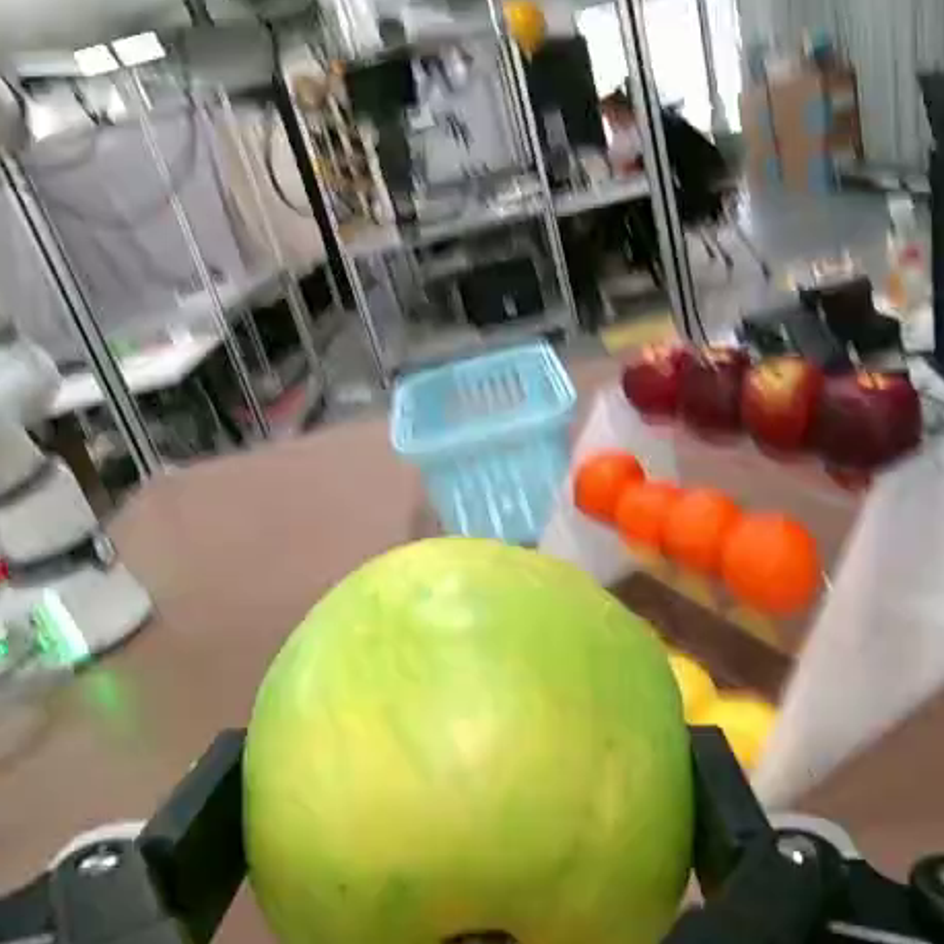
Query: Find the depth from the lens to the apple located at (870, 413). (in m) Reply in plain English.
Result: In this image, the depth of the apple located at (870, 413) is roughly 0.557 m.
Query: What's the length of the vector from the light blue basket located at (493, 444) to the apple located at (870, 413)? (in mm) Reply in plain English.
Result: The distance separating the light blue basket located at (493, 444) and the apple located at (870, 413) is roughly 470 mm.
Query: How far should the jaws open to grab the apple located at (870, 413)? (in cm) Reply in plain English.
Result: The estimated width of the apple located at (870, 413) is 7.4 cm.
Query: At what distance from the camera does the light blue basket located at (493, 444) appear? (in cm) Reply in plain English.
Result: From where the picture was taken, the light blue basket located at (493, 444) is about 93.6 cm away.
